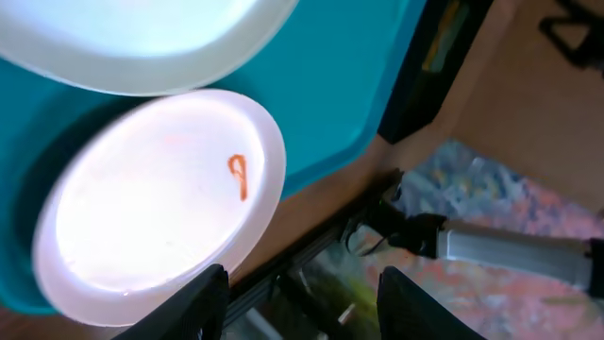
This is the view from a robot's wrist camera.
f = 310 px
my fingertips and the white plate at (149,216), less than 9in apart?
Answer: Yes
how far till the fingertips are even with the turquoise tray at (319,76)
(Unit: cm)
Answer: Approximately 23.0cm
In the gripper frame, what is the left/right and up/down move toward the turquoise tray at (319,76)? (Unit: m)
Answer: Right by 0.015m; up by 0.024m
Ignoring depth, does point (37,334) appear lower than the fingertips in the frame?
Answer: Yes
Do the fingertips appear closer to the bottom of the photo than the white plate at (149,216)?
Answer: Yes
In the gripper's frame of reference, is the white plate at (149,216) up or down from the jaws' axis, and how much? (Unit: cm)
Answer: Down by 5.2cm
